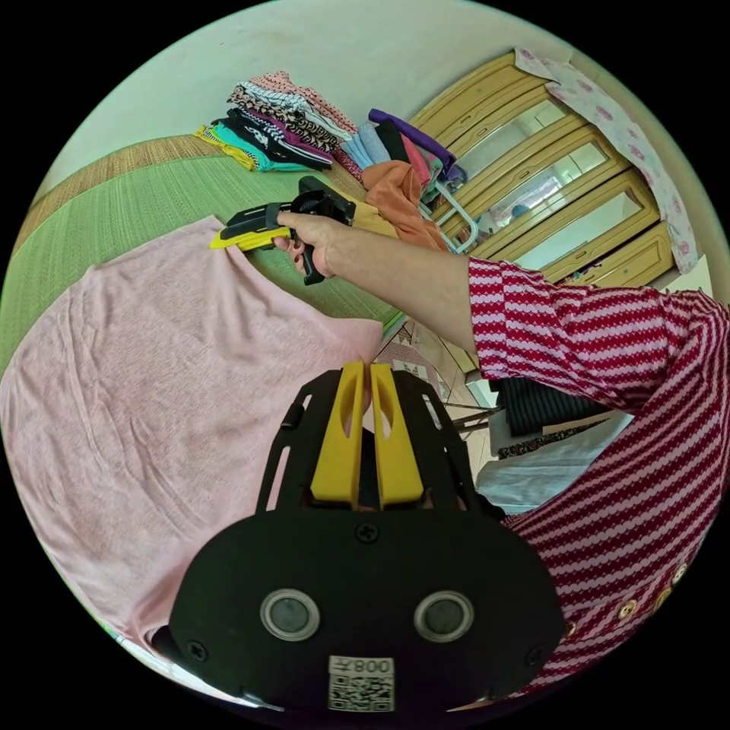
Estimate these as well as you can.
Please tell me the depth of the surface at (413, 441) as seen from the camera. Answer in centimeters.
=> Estimated at 7.8 cm.
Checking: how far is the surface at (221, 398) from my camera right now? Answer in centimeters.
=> Looks like 19.7 cm.
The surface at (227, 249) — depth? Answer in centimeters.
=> Close to 26.0 cm.
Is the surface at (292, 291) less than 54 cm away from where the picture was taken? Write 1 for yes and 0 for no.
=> 1
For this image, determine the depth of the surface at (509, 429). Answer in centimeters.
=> 74.0 cm, roughly.
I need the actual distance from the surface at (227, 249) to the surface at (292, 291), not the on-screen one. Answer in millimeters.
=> approx 130 mm
